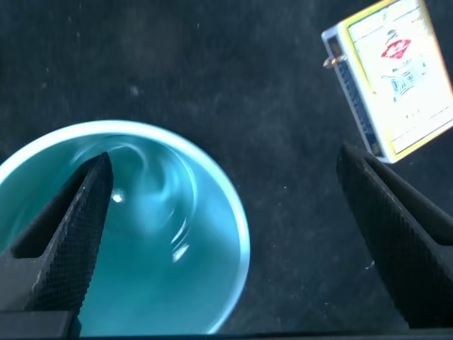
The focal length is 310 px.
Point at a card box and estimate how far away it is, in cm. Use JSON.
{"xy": [394, 80], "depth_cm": 19.4}
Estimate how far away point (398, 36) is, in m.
0.19
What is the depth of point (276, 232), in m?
0.20
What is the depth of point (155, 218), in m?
0.17
